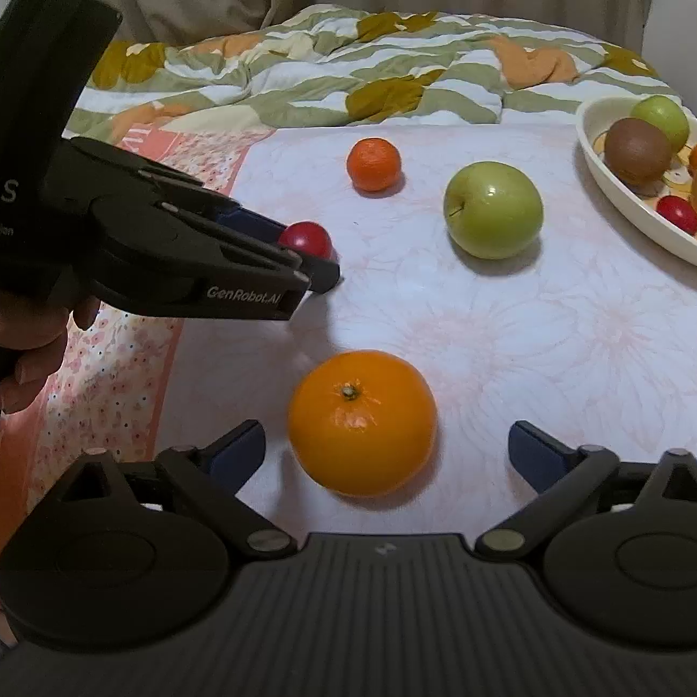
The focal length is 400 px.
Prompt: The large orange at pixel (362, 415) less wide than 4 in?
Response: yes

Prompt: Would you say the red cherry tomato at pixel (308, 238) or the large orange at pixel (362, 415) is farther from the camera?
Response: the red cherry tomato

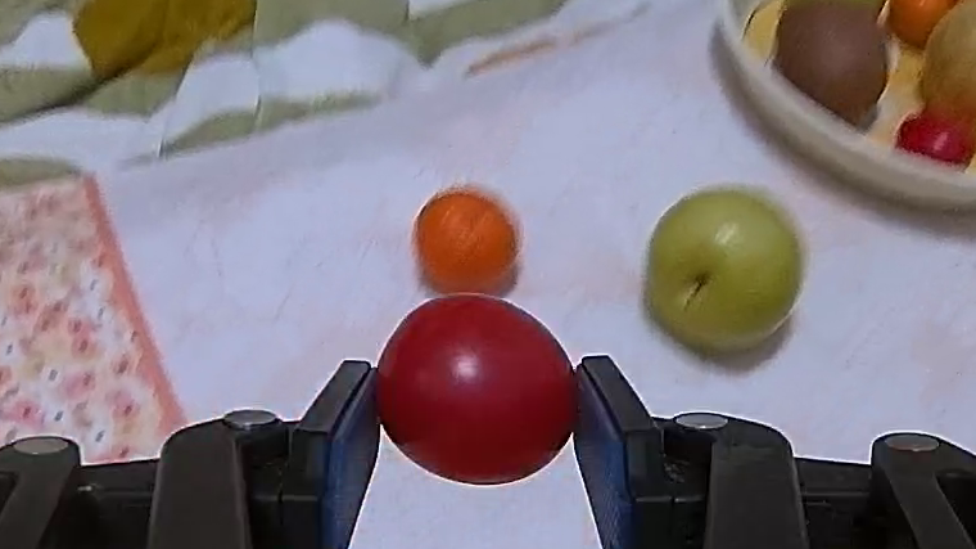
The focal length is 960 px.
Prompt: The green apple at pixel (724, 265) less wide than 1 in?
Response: no

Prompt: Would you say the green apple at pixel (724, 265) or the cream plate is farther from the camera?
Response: the cream plate

